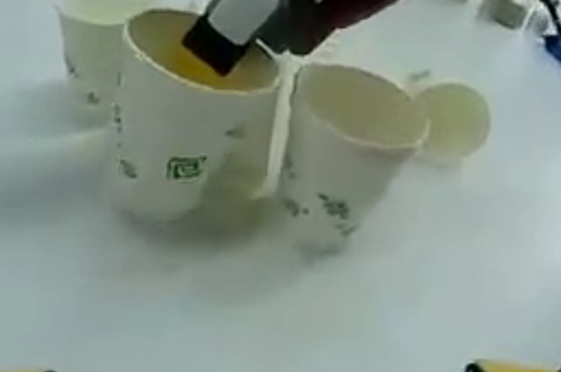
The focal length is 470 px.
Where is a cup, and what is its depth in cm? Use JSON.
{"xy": [342, 147], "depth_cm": 21.9}
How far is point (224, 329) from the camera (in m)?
0.220
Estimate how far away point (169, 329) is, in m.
0.213
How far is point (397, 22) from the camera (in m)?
0.611
